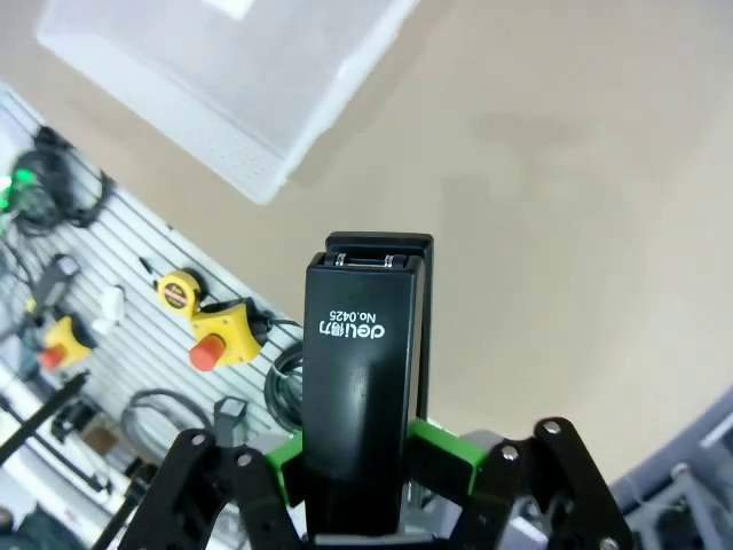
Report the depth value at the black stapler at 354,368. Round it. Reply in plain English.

The black stapler at 354,368 sits about 10 cm away.

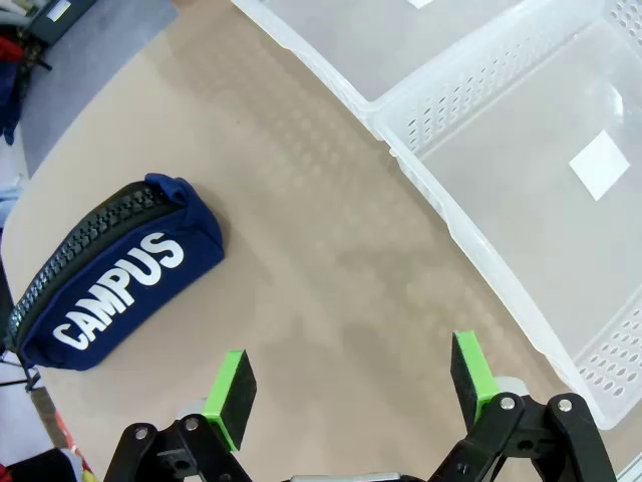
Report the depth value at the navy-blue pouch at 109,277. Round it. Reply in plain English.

The navy-blue pouch at 109,277 sits about 24 cm away.

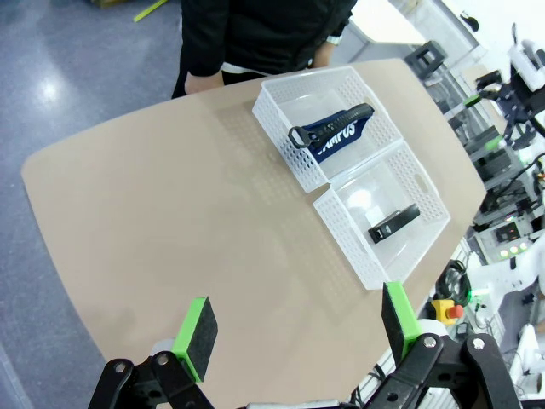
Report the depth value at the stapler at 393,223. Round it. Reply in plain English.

The stapler at 393,223 sits about 58 cm away.

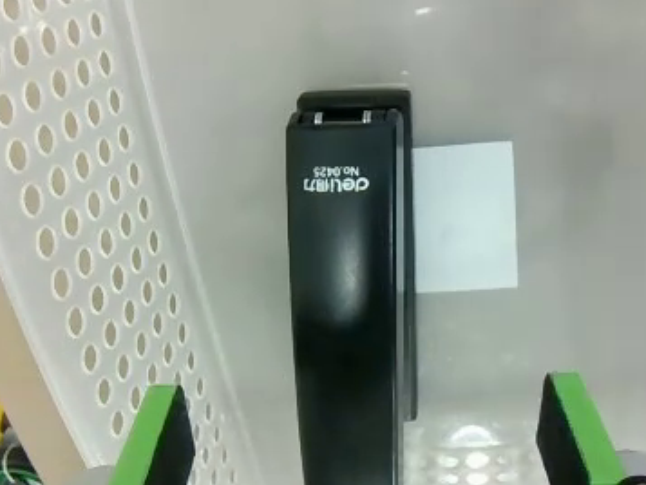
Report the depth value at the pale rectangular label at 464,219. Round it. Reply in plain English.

The pale rectangular label at 464,219 sits about 20 cm away.

